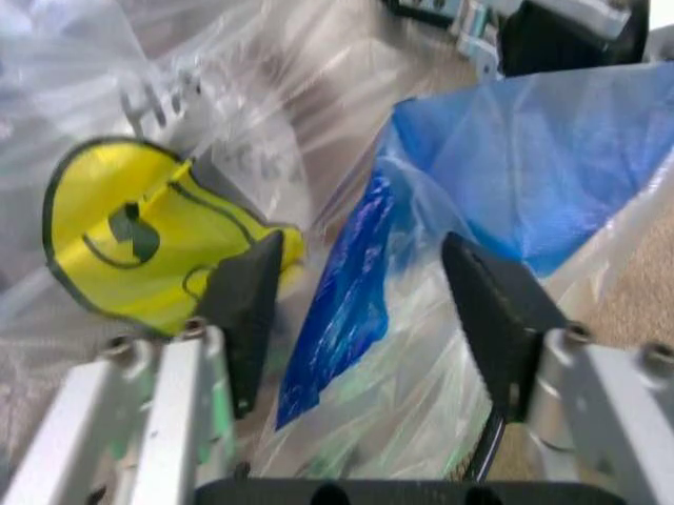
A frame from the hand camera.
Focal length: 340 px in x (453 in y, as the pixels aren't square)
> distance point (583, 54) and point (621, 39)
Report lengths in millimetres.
about 11mm
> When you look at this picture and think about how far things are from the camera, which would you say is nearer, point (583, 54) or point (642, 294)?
point (583, 54)
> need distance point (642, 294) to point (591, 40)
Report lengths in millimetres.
about 498mm
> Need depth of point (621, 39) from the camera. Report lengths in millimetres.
about 124mm
